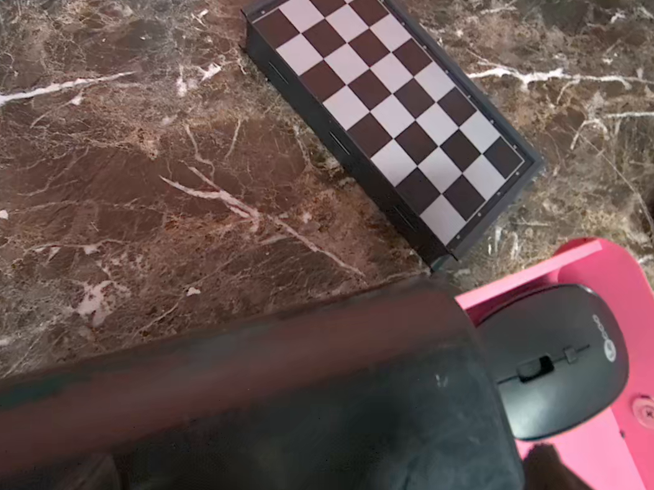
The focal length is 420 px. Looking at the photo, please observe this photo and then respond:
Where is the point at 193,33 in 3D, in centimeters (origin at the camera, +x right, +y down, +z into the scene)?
(-11.3, -16.8, 35.0)

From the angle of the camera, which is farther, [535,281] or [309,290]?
[309,290]

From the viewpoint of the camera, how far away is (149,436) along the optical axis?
0.348 ft

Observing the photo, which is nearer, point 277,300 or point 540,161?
point 277,300

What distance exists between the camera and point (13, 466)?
3.93 inches

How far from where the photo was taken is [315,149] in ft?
1.14

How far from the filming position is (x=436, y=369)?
0.12 meters

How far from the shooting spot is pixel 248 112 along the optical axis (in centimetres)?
34.2

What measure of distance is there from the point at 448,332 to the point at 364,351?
2.7cm

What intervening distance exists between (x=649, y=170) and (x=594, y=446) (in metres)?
0.33

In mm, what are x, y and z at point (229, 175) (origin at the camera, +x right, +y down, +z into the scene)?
(-76, -52, 324)

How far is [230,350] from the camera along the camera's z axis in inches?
4.78

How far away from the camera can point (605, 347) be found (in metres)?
0.19

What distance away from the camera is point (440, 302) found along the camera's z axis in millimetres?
134

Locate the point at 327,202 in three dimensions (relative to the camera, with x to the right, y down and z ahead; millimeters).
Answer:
(0, -33, 338)

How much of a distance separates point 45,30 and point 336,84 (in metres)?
0.23

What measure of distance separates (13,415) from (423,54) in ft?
1.16

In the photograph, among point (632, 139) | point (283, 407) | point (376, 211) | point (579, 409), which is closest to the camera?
point (283, 407)

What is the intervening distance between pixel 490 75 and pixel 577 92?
10.2 centimetres

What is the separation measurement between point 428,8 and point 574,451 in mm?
383

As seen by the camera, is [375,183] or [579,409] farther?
[375,183]

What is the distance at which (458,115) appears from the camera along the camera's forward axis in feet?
1.14

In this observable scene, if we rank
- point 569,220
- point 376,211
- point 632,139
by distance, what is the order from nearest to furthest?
point 376,211 → point 569,220 → point 632,139
